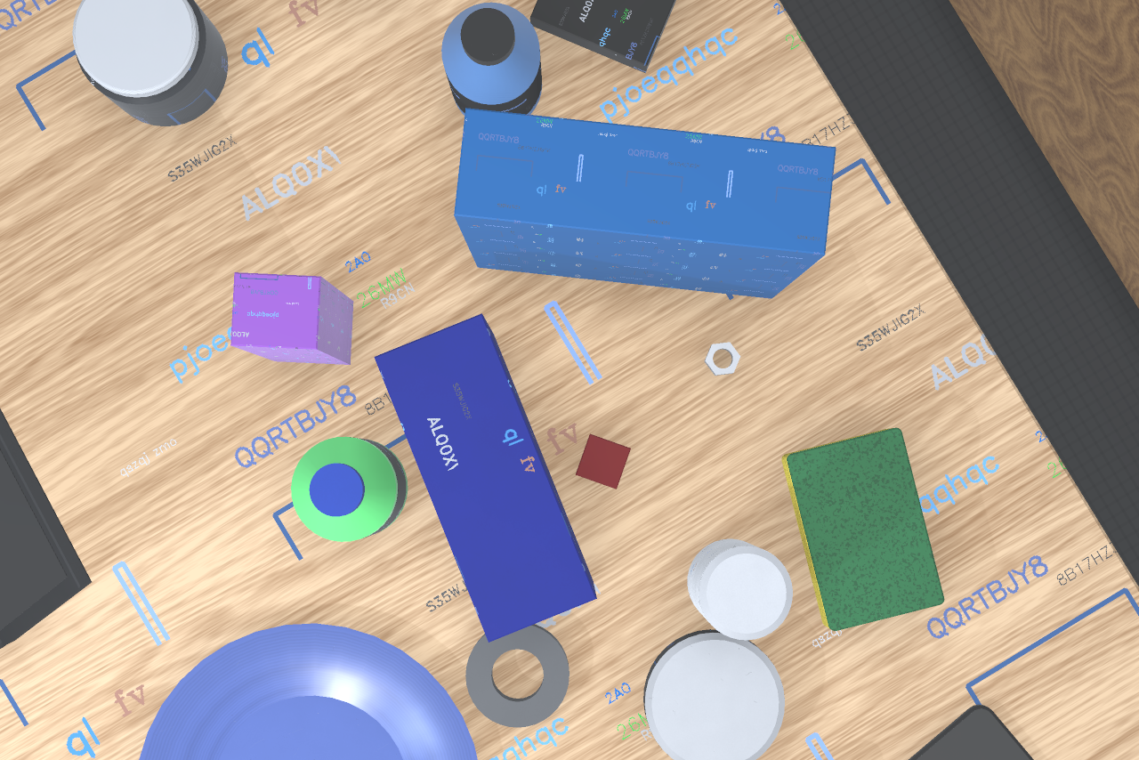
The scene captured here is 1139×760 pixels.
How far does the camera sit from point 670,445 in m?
1.42

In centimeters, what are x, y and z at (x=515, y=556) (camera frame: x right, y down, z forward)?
(-2.9, 9.5, 121.7)

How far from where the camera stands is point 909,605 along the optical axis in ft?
4.50

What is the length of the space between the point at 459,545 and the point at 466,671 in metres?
0.20

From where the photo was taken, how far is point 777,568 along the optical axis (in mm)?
1280

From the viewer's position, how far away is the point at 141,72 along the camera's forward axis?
4.305 ft

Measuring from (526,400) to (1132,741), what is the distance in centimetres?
43.1

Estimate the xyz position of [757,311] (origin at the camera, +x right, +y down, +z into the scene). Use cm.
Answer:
(11.7, -4.3, 141.9)

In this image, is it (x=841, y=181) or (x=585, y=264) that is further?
(x=841, y=181)

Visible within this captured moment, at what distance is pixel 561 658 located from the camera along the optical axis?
1.39 meters

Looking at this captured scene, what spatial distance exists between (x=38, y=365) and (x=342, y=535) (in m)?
0.25

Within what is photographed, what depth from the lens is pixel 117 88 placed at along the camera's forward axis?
131.2 centimetres

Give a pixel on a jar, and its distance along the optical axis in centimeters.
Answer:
[151, 57], 131.3 centimeters

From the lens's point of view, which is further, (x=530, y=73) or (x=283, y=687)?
(x=283, y=687)

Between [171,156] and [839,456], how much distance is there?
17.92 inches

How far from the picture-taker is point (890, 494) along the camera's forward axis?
1.38 m

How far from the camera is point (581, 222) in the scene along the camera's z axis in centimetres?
112.4
